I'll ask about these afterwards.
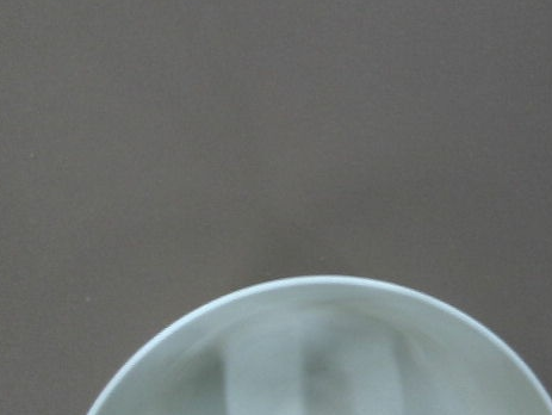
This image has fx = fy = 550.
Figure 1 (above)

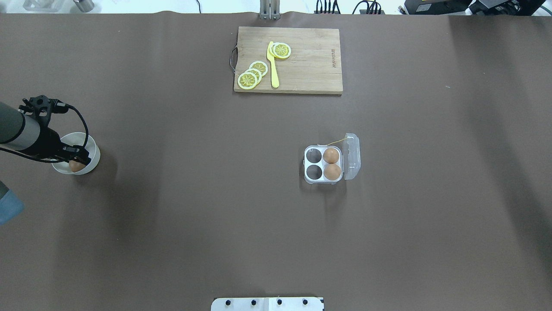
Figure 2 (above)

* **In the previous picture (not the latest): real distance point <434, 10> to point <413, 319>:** 0.097 metres
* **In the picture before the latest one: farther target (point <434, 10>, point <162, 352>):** point <434, 10>
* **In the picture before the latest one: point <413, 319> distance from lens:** 0.144 metres
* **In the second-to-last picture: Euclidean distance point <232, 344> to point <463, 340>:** 0.066 metres
